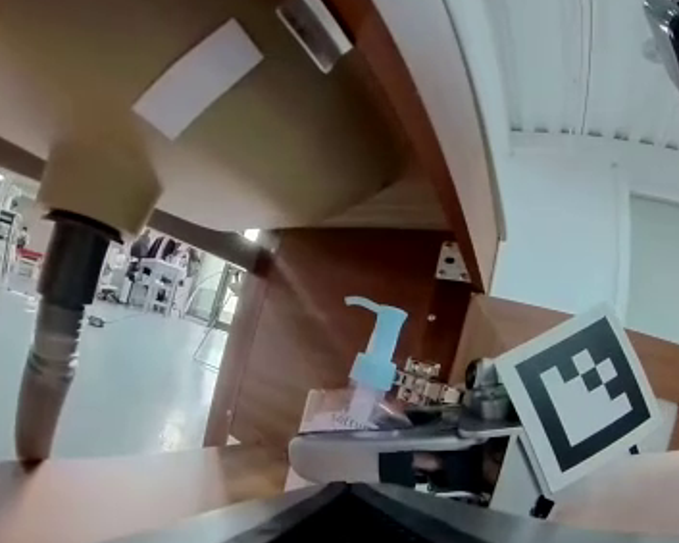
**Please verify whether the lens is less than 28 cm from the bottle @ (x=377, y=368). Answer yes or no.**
yes

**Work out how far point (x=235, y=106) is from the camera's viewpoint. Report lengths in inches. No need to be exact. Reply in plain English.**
The range from the camera to point (x=235, y=106) is 5 in.

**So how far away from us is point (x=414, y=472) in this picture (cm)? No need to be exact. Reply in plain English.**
The range from the camera to point (x=414, y=472) is 12 cm.

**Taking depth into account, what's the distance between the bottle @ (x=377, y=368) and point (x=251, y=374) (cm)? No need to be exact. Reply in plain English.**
The Euclidean distance from the bottle @ (x=377, y=368) to point (x=251, y=374) measures 30 cm.

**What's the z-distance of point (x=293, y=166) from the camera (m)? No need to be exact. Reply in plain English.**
In camera coordinates, point (x=293, y=166) has a depth of 0.18 m.

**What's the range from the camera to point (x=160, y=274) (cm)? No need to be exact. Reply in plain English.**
In camera coordinates, point (x=160, y=274) has a depth of 400 cm.

